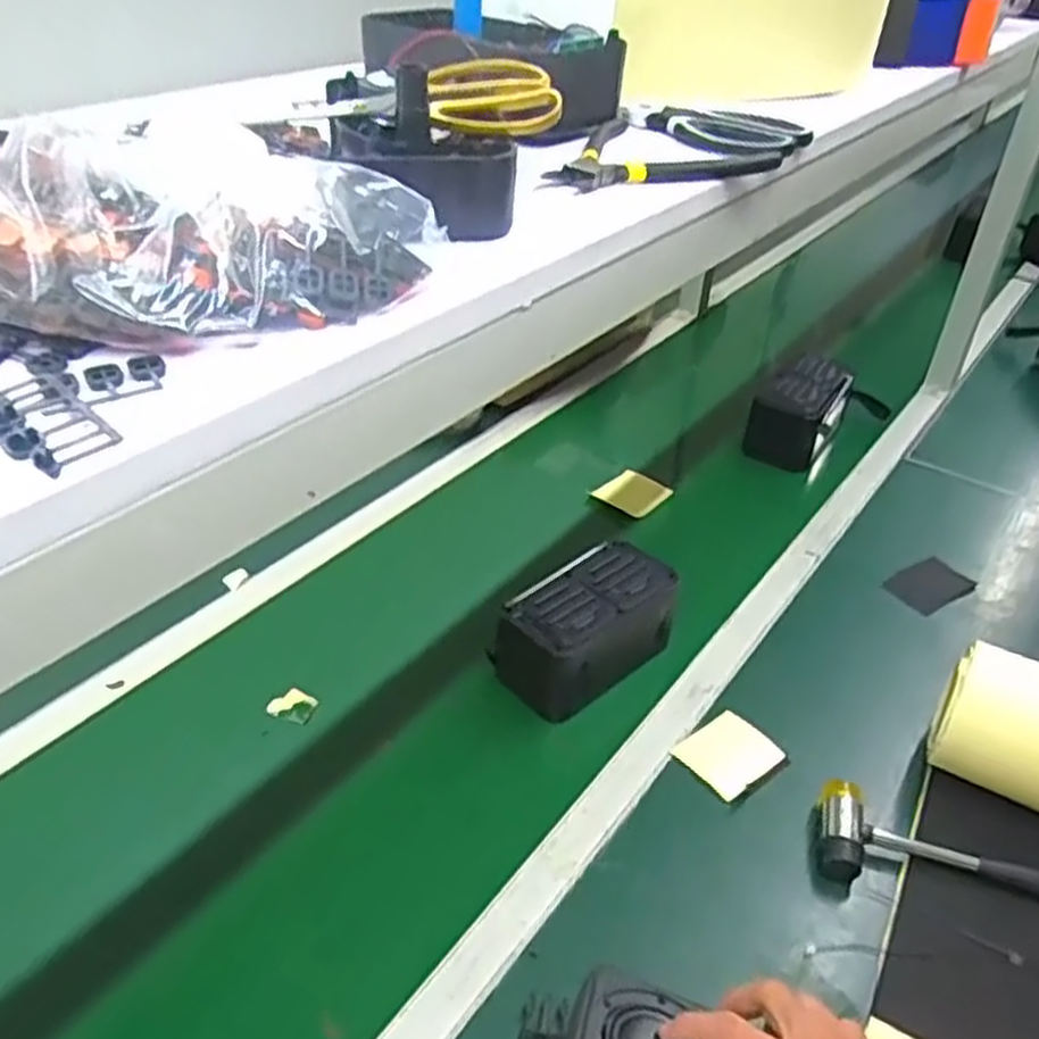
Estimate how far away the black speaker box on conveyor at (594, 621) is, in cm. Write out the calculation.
Opposite edges: (505, 686), (672, 568)
Real size ≈ 19.8 cm
Apparent size = √((672 − 505)² + (686 − 568)²) = 204 px
Focal length ≈ 880 px
Distance from the camera = focal length × real size / apparent size = 880 × 19.8 / 204 = 85.4 cm
